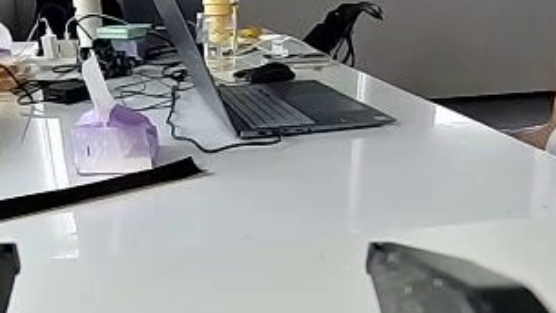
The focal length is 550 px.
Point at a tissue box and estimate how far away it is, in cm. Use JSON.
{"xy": [119, 144], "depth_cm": 66.7}
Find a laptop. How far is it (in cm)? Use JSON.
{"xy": [285, 108], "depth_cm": 89.8}
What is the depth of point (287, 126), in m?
0.801
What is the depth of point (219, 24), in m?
1.201
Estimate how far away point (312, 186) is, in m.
0.610
